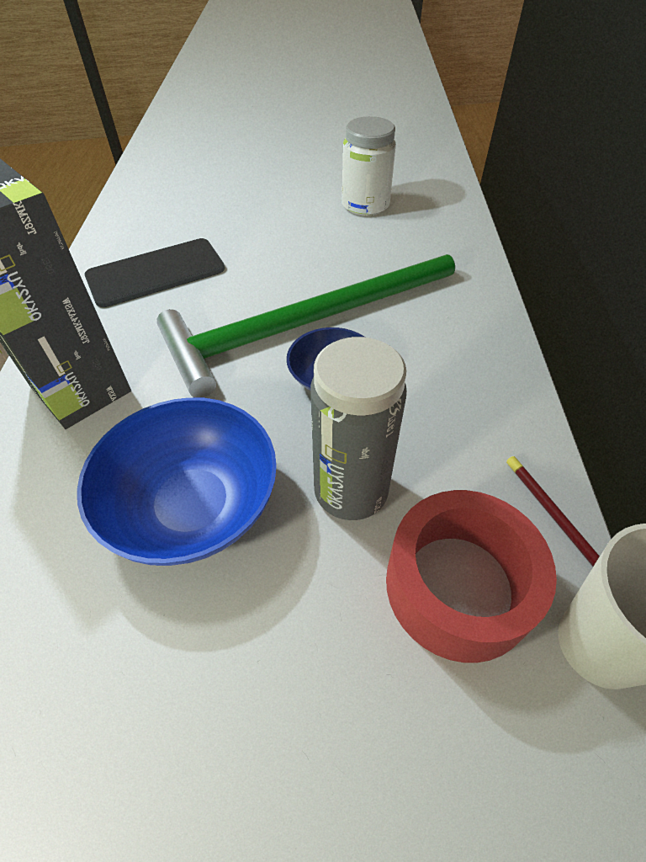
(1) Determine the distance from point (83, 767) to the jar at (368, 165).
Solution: Somewhere around 65.8 cm.
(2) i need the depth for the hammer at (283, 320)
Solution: Somewhere near 52.7 cm.
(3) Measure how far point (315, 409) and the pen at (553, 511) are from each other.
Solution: Around 21.9 cm.
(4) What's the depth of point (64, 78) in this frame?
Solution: 243.8 cm.
